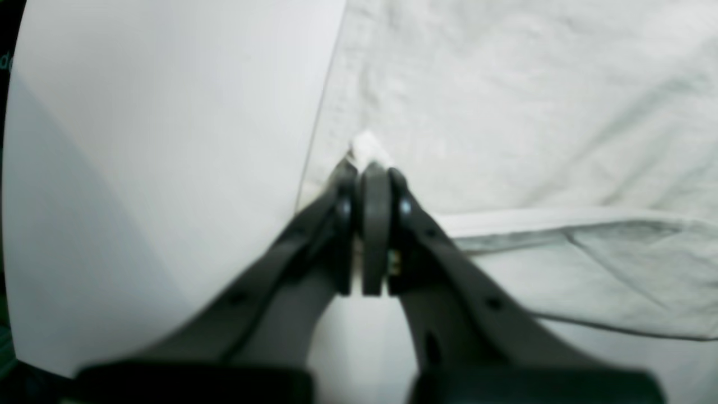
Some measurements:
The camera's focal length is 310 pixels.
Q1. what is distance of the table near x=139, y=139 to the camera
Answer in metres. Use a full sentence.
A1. The camera sees the table near x=139, y=139 at a depth of 0.185m.

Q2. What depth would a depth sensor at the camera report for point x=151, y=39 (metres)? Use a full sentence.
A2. Point x=151, y=39 sits 0.176m from the camera.

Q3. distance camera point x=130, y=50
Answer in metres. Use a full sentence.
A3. From the lens, point x=130, y=50 is about 0.177m away.

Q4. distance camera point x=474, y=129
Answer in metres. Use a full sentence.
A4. The photo places point x=474, y=129 at a depth of 0.190m.

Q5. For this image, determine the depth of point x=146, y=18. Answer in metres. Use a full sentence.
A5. From where the picture was taken, point x=146, y=18 is about 0.175m away.

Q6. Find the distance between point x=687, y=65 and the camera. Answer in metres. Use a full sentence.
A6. From where the picture was taken, point x=687, y=65 is about 0.187m away.

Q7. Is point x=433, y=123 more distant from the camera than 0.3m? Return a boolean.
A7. False

